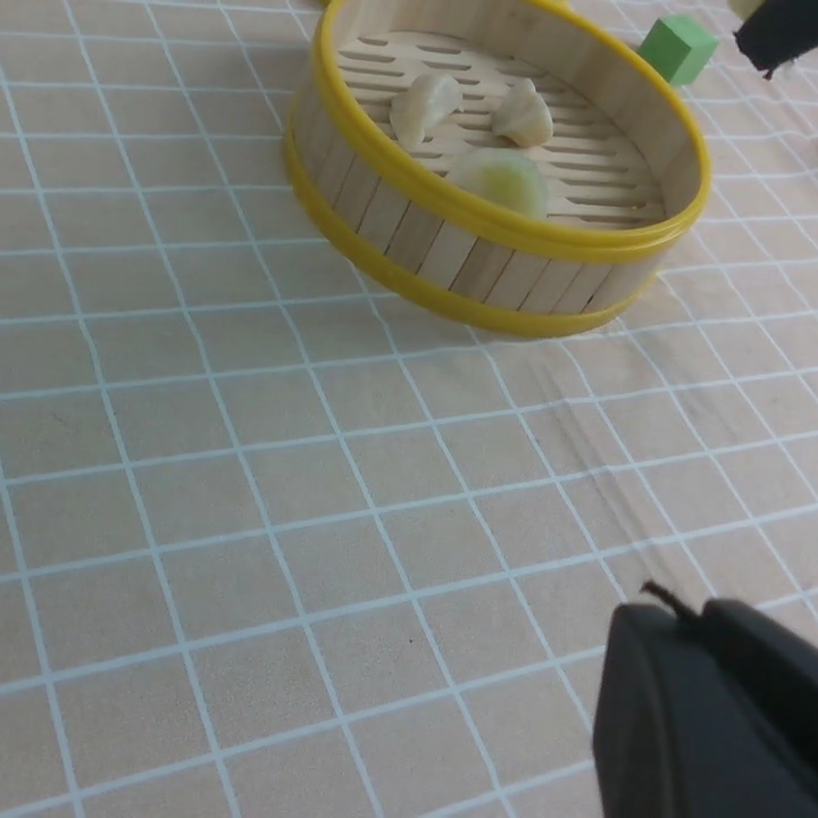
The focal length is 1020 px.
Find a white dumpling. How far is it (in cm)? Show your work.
Pixel: (520, 117)
Edge pixels: (505, 96), (537, 144)
Size in pixels = √((537 − 505)² + (144 − 96)²) = 58 px
Physical size ≈ 3.3 cm
Depth = focal length × physical size / size in pixels = 1020 × 3.3 / 58 = 58.0 cm
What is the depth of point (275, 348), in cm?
48.5
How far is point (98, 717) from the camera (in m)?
0.348
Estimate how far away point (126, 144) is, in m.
0.545
